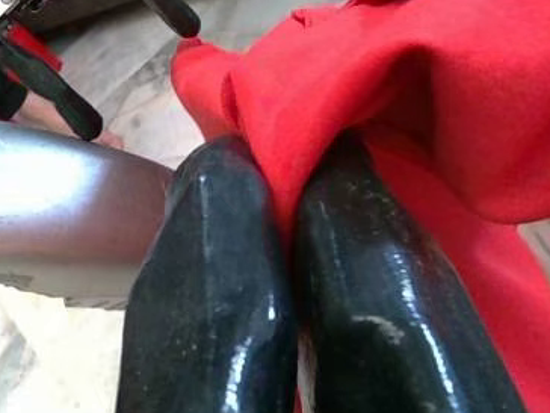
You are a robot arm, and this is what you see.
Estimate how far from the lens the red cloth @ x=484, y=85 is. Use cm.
6.9
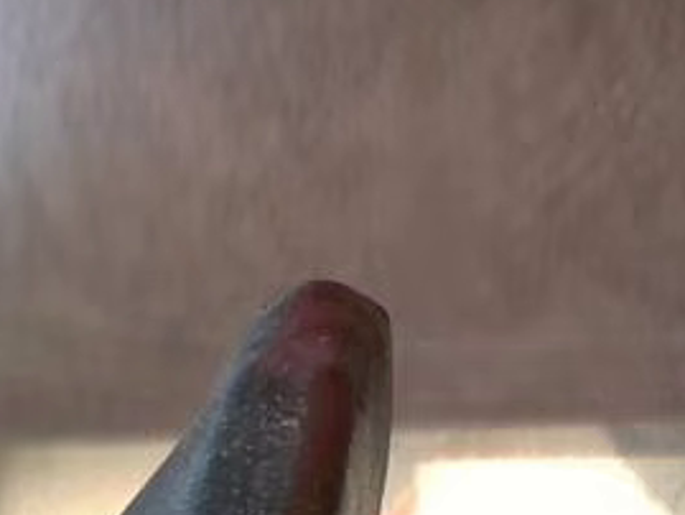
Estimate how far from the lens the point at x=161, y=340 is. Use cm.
32.6
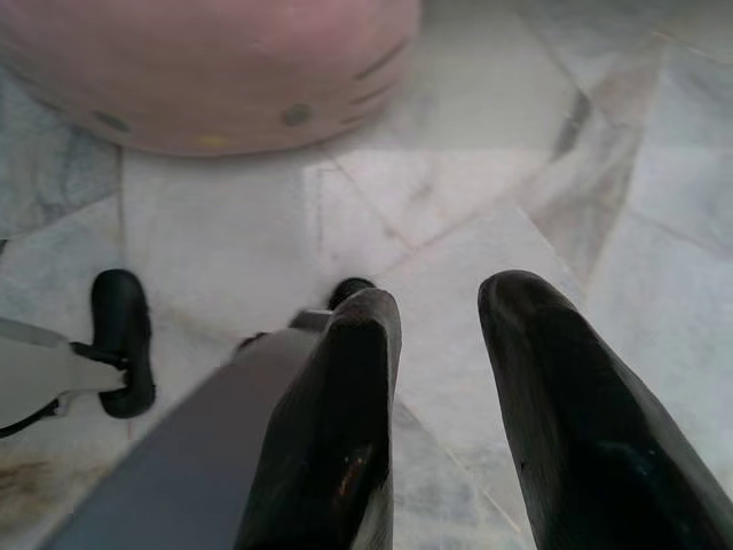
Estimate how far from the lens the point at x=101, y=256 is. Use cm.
59.2
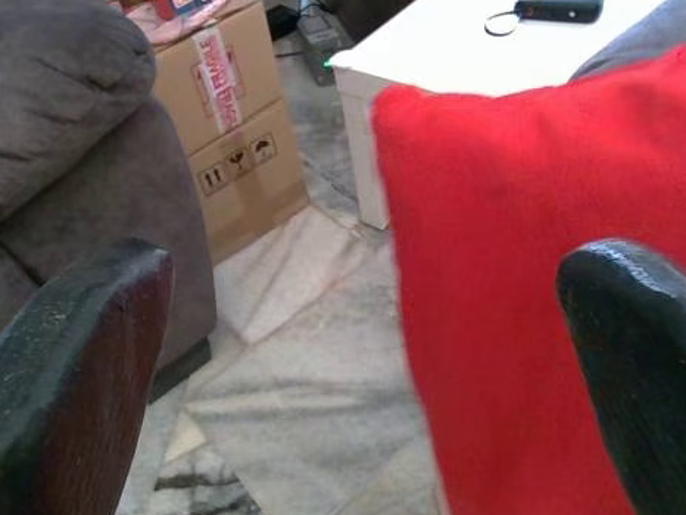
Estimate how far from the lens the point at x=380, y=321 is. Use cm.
95.0
